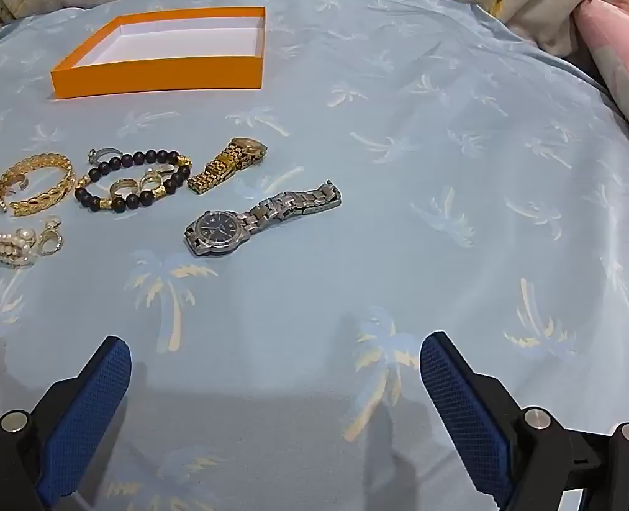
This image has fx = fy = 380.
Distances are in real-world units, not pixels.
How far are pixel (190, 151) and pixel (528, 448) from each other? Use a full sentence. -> The segment joining pixel (190, 151) and pixel (528, 448) has a length of 24.2 cm.
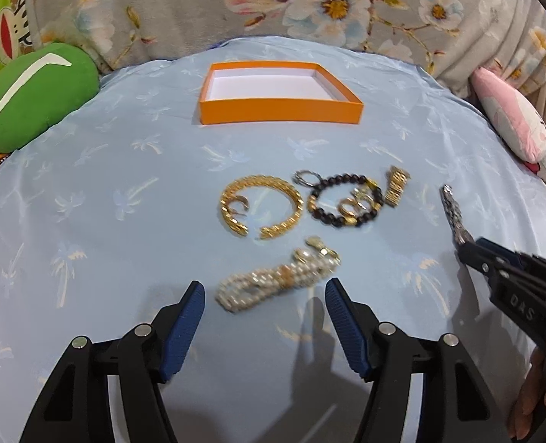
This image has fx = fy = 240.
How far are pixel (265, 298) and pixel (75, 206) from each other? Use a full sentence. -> The segment joining pixel (265, 298) and pixel (75, 206) has a length of 19.3 cm.
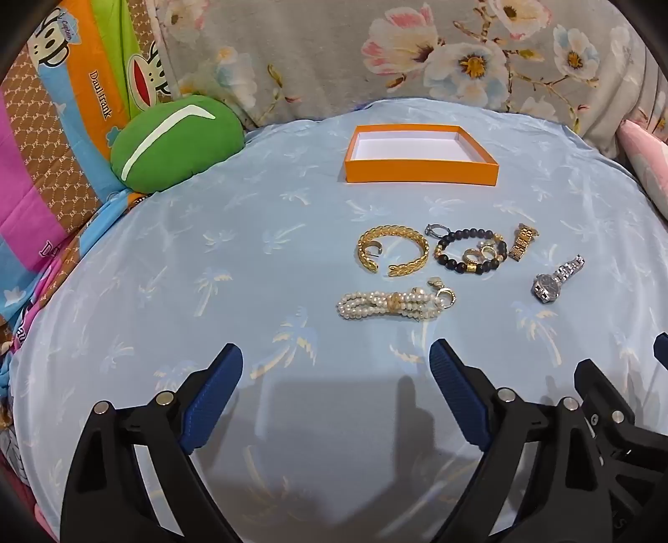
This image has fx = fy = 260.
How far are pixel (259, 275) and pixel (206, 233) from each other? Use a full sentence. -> The segment joining pixel (259, 275) and pixel (206, 233) has a length of 12.5 cm.
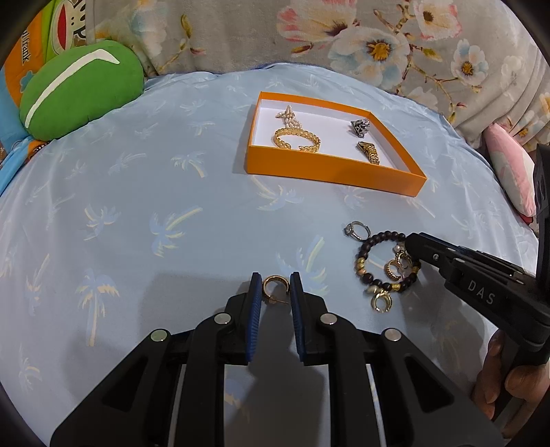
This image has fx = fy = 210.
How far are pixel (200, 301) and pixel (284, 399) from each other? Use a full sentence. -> The segment joining pixel (200, 301) and pixel (284, 399) has a length of 7.6 cm.
